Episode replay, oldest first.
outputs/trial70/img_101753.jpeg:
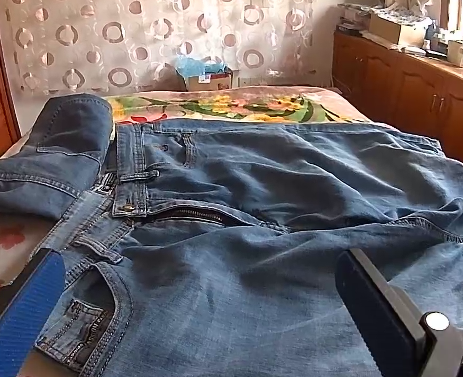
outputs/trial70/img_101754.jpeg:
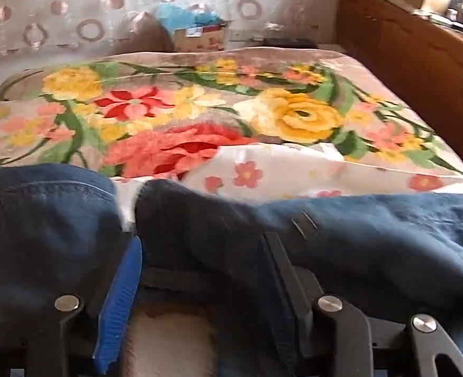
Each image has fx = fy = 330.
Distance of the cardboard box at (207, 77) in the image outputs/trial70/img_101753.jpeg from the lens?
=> 191 centimetres.
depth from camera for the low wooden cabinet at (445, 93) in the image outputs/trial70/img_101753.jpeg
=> 131 centimetres.
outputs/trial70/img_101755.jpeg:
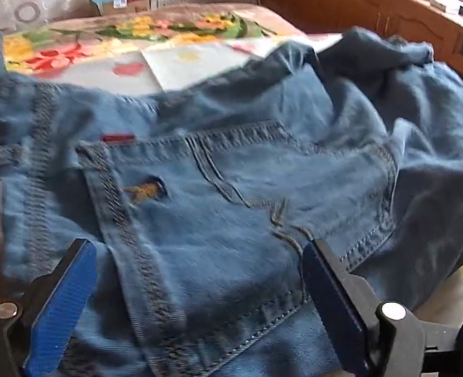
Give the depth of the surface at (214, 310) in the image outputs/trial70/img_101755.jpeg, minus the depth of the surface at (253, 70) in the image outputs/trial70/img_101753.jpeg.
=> -201 centimetres.
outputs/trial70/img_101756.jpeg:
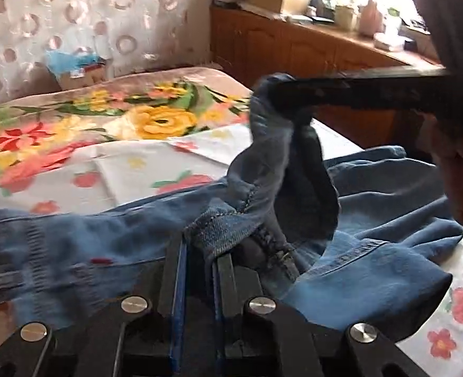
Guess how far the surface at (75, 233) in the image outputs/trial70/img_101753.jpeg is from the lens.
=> 31 centimetres.
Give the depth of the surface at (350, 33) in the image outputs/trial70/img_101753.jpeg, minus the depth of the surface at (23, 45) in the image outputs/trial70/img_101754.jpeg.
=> 54 centimetres.
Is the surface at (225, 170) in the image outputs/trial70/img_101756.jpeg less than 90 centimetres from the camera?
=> Yes.
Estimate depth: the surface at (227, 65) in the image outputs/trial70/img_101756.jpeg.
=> 212 centimetres.
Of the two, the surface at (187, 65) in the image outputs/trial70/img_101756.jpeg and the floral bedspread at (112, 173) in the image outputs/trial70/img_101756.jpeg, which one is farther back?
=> The surface at (187, 65) in the image outputs/trial70/img_101756.jpeg.
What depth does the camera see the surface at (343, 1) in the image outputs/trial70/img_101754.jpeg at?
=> 176 centimetres.
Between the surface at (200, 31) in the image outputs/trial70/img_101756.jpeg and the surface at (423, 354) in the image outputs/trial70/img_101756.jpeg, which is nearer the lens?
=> The surface at (423, 354) in the image outputs/trial70/img_101756.jpeg.
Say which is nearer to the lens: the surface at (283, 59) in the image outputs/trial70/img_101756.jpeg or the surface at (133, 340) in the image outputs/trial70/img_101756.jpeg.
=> The surface at (133, 340) in the image outputs/trial70/img_101756.jpeg.
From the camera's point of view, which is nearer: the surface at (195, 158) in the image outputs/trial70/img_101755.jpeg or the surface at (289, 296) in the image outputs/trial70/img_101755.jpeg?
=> The surface at (289, 296) in the image outputs/trial70/img_101755.jpeg.
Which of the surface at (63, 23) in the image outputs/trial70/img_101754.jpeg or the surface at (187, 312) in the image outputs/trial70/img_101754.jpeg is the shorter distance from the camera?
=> The surface at (187, 312) in the image outputs/trial70/img_101754.jpeg.
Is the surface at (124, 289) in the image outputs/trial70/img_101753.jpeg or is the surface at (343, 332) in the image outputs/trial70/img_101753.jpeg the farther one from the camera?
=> The surface at (124, 289) in the image outputs/trial70/img_101753.jpeg.
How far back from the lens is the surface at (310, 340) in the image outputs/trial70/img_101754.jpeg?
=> 7 centimetres.
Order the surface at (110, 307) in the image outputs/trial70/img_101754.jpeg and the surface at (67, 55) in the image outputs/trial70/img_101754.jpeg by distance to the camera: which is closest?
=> The surface at (110, 307) in the image outputs/trial70/img_101754.jpeg.
